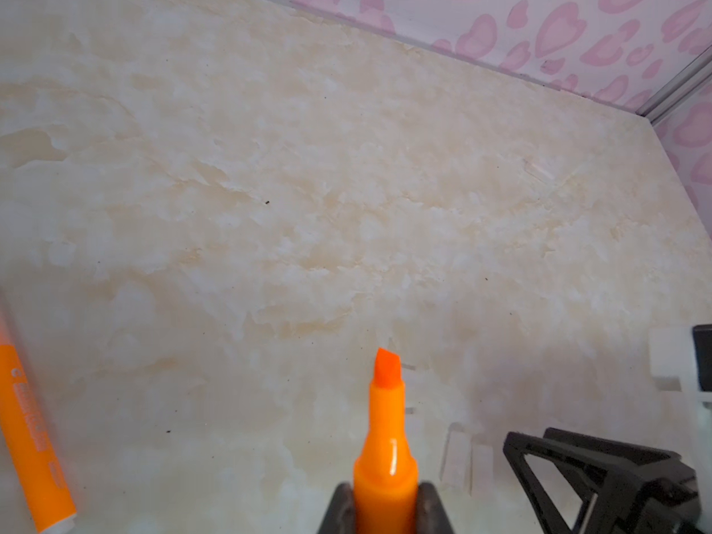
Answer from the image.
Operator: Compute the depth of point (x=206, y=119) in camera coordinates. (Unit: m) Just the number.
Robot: 0.341
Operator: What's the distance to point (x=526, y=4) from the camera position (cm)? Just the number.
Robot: 51.5
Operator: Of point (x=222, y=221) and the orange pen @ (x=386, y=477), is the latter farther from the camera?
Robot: no
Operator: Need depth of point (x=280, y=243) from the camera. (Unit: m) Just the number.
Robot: 0.314
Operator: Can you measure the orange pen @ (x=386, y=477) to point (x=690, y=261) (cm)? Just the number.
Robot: 65.5
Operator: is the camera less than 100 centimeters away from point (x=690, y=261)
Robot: yes
